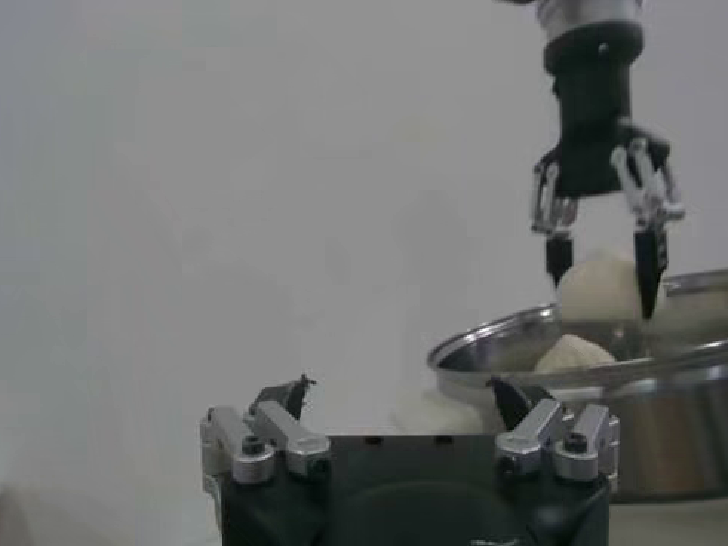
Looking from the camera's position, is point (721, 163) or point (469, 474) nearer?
point (469, 474)

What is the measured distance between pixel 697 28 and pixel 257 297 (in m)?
0.74

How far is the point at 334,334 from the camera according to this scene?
0.70 m

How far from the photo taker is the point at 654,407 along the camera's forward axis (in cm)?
24.3

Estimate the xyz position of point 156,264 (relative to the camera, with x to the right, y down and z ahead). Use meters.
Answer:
(-0.286, -0.011, 0.677)

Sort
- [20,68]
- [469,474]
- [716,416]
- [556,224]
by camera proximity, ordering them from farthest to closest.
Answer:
1. [20,68]
2. [556,224]
3. [716,416]
4. [469,474]

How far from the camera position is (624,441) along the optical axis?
250mm

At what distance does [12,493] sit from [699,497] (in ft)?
2.66

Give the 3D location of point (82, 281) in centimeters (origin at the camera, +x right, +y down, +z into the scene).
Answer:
(-38.4, 1.1, 67.0)

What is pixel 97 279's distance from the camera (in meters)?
0.67

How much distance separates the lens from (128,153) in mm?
666

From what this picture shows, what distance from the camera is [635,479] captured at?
0.25 metres

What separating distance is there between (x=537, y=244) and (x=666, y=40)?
1.122 ft

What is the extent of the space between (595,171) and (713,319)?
8.18 inches

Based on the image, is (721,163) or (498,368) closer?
(498,368)

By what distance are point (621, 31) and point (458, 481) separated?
32.1cm

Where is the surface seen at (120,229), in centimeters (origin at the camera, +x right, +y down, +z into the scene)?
(-33.2, -6.0, 67.0)

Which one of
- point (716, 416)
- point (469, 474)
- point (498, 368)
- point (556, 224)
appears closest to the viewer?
point (469, 474)

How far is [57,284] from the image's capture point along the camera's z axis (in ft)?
2.19

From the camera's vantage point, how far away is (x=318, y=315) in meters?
0.70

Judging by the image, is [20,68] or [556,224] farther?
[20,68]

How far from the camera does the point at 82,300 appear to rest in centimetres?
67.1

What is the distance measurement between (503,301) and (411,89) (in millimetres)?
332
